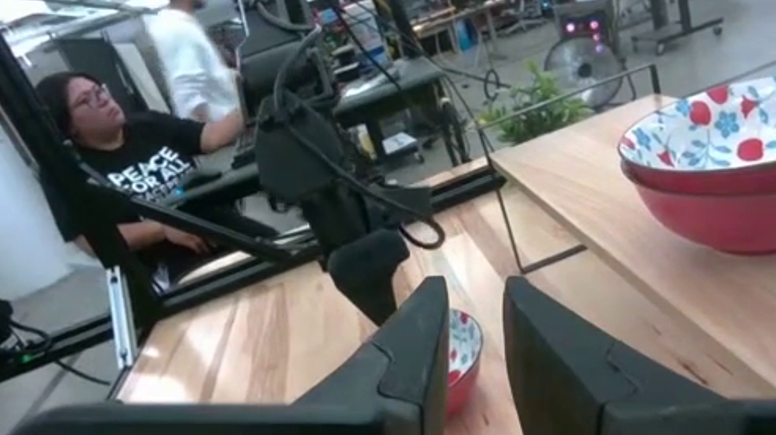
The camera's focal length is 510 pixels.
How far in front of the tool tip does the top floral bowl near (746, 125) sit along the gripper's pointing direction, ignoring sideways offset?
20.4 cm
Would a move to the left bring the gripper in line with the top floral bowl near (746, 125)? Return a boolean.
False
